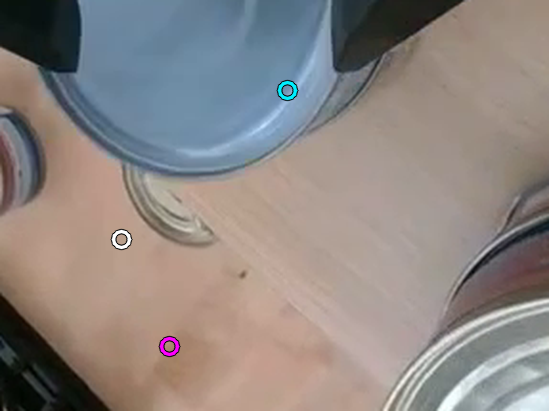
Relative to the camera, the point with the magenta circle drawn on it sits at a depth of 47 centimetres.
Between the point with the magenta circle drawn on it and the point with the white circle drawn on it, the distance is 9 centimetres.
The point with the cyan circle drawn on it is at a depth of 12 centimetres.
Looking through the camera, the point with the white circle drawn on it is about 46 centimetres away.
